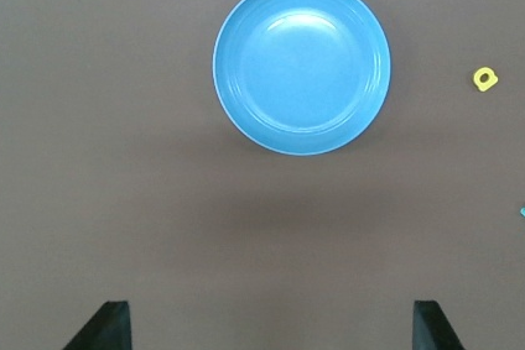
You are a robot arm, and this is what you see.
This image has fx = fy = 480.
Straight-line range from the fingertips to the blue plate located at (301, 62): 0.412 meters.
